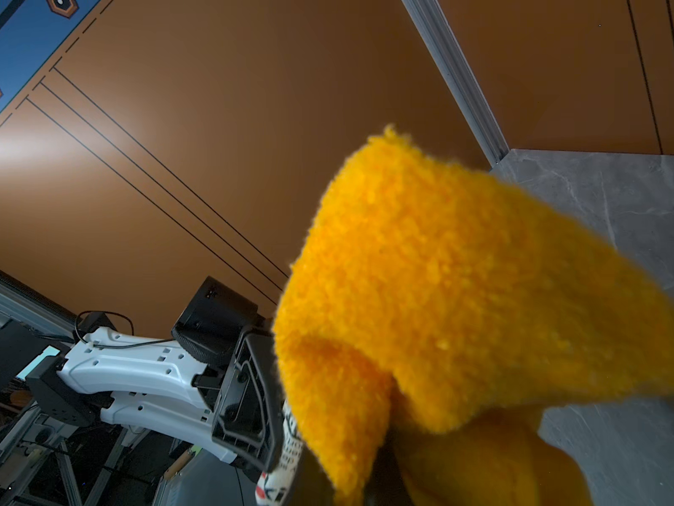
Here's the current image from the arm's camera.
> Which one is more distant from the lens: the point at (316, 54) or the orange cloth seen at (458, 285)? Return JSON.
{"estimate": "point at (316, 54)"}
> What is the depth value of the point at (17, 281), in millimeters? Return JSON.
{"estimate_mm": 631}
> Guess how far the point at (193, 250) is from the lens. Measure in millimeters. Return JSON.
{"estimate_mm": 680}
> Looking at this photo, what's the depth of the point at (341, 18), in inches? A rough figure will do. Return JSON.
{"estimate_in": 23}
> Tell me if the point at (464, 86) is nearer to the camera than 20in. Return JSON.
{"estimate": false}
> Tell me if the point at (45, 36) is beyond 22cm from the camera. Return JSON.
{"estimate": true}
